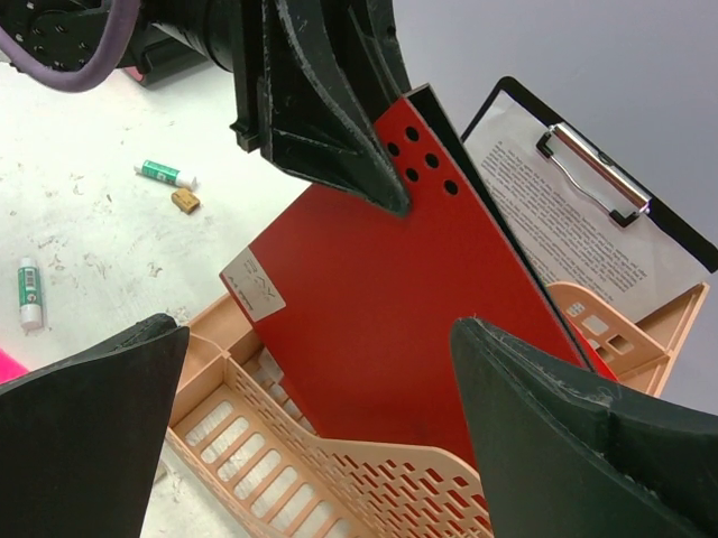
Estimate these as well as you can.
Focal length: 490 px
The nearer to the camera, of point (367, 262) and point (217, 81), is point (367, 262).
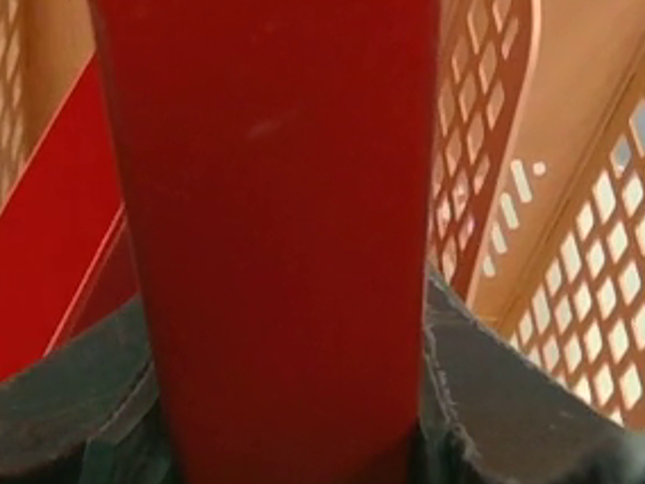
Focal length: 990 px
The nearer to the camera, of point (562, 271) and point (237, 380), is point (237, 380).
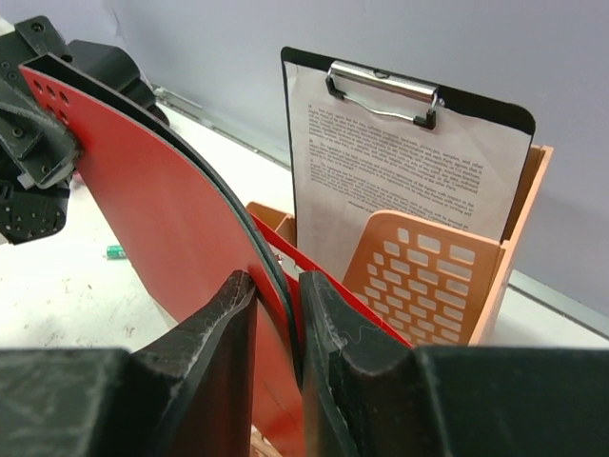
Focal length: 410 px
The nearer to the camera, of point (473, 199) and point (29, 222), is point (473, 199).
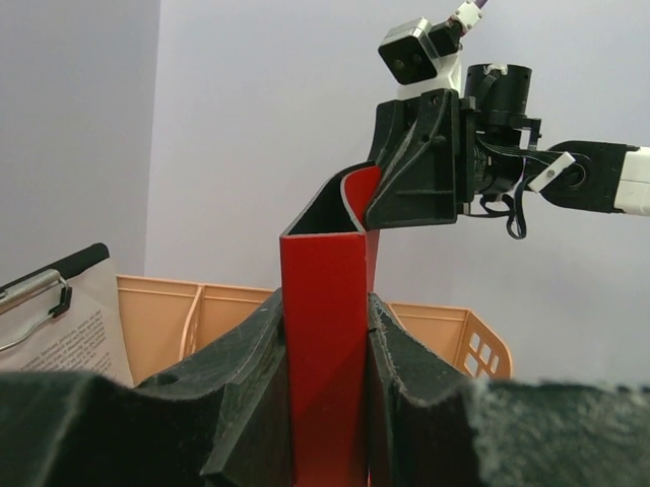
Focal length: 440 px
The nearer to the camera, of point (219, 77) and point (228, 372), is point (228, 372).
